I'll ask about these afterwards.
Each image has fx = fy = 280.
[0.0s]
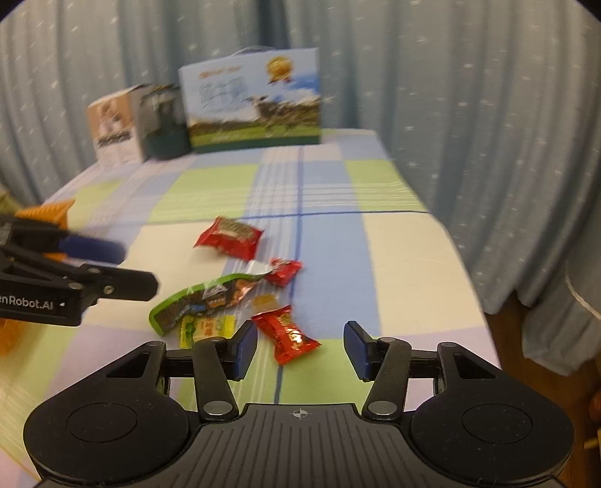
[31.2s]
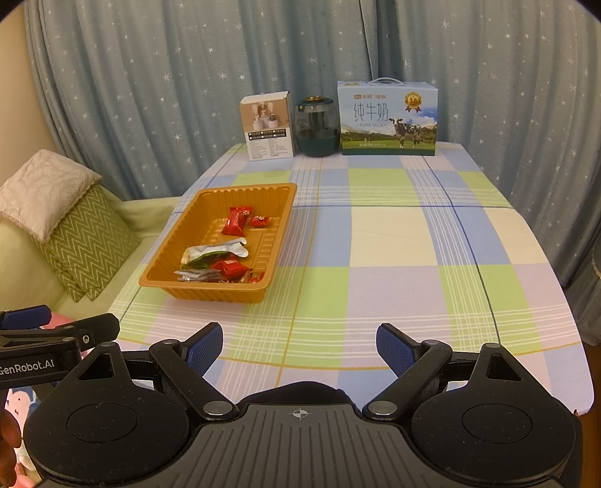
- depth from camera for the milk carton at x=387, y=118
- approximately 66.8 centimeters
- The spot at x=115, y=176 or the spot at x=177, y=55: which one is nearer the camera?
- the spot at x=177, y=55
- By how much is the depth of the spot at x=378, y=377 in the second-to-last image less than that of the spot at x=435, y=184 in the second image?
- 52.8 centimeters
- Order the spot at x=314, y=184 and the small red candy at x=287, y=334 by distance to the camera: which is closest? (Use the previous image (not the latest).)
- the small red candy at x=287, y=334
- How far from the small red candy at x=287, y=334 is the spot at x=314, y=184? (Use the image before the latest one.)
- approximately 26.3 centimeters
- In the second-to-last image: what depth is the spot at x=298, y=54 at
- approximately 42.3 centimeters
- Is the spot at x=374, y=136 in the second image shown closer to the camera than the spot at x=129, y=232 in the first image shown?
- no
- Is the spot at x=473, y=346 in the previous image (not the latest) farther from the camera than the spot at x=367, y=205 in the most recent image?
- no
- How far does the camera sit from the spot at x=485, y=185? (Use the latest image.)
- approximately 57.8 centimeters
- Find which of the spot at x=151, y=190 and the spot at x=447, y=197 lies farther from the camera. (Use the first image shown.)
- the spot at x=447, y=197
